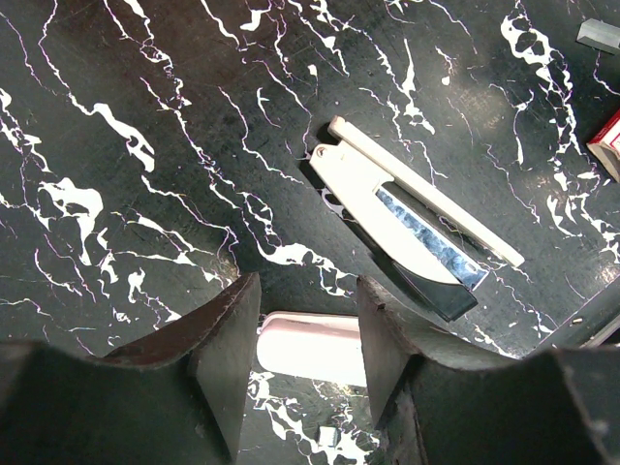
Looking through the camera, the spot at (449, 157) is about 26.0 centimeters away.
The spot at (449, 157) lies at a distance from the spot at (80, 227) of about 24.9 centimeters.
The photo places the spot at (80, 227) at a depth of 24.2 centimeters.
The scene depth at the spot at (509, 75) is 25.8 centimeters.
